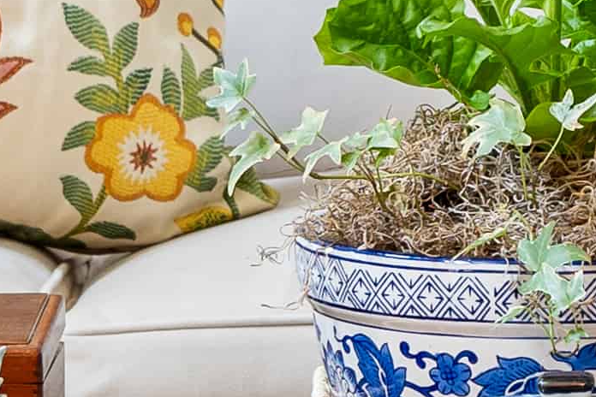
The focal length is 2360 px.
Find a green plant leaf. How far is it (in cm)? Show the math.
Position in the image: (402, 40)
Edge pixels: (328, 10), (496, 69)
Size in pixels = √((496 − 328)² + (69 − 10)²) = 178 px
True size ≈ 10.8 cm
Depth = focal length × true size / size in pixels = 2360 × 10.8 / 178 = 143.2 cm
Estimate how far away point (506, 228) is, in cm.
133.1
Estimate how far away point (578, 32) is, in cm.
140.2
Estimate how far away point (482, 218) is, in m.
1.35
